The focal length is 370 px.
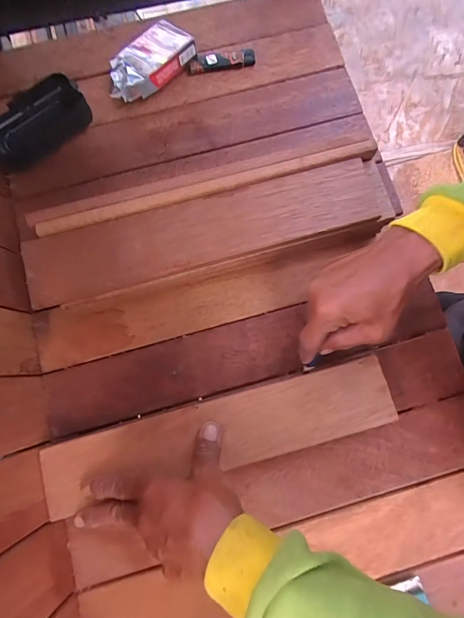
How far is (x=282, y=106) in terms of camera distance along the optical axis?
43.8cm

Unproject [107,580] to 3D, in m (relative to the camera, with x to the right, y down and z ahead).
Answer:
(-0.115, 0.249, 0.338)

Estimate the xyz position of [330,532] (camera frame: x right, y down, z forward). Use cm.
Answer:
(9.3, 21.0, 34.6)

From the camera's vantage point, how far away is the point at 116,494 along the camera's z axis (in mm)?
314

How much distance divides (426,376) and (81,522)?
356 mm

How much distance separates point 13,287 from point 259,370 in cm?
26.7

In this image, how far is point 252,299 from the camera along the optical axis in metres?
0.392

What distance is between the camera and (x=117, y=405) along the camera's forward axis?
0.372 meters

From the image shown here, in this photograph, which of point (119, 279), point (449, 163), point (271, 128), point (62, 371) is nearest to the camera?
point (119, 279)

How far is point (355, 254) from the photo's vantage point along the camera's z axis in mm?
308

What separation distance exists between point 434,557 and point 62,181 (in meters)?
0.537

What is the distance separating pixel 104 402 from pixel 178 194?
22.0cm

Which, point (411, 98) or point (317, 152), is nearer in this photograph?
point (317, 152)

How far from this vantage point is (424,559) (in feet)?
1.126

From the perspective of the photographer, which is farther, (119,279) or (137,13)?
(137,13)

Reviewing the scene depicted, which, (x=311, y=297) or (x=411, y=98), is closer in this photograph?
(x=311, y=297)

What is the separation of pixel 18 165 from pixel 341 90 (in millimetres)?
382

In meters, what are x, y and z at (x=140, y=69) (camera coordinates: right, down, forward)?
(-0.101, -0.266, 0.407)

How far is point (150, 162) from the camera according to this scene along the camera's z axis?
0.420 meters

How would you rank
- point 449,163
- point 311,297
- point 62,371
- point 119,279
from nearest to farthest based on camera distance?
point 311,297
point 119,279
point 62,371
point 449,163

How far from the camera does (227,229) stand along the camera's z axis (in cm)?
34.6

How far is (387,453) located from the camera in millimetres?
362
